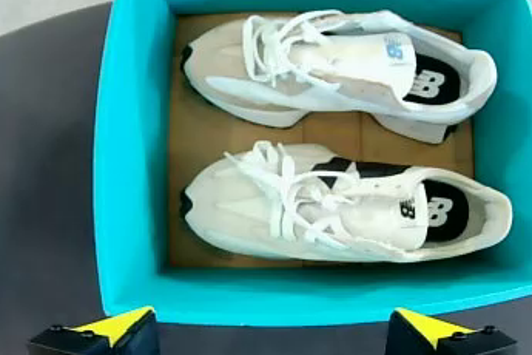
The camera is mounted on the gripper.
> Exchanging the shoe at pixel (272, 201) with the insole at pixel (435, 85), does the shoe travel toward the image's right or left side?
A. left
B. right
B.
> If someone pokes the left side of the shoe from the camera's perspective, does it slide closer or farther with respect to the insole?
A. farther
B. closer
B.
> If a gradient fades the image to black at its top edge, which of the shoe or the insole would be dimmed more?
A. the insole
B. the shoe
A.
